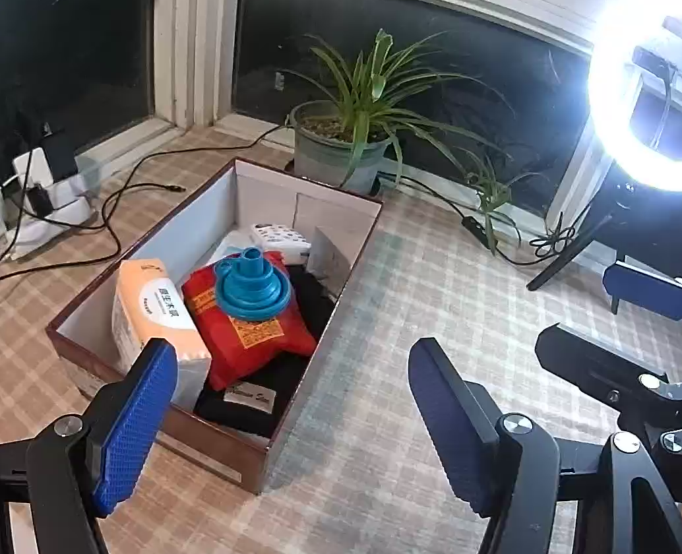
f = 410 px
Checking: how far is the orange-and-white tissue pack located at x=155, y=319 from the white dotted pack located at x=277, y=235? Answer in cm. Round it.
Roughly 20 centimetres.
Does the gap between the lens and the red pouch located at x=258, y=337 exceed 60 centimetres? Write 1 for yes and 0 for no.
0
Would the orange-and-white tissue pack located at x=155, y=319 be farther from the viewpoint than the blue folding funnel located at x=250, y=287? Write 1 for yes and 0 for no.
0
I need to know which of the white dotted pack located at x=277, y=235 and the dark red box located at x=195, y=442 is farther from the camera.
I think the white dotted pack.
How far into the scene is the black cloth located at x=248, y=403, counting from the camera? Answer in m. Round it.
Roughly 0.31 metres from the viewpoint.
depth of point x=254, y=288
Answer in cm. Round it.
It's about 31 centimetres away.
